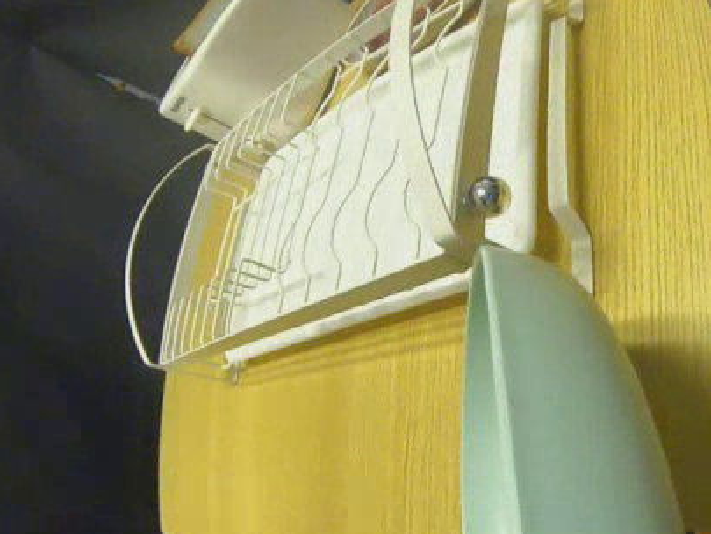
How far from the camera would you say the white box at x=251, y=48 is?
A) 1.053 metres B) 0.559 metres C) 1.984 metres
B)

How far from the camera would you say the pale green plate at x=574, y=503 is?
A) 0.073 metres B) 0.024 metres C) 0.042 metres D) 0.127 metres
A)

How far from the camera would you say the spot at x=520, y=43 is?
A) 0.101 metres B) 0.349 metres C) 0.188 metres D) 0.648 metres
B)

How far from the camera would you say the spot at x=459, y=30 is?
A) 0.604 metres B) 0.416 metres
B)

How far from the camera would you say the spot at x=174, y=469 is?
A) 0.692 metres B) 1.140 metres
A)

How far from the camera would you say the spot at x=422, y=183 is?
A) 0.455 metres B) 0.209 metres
B)

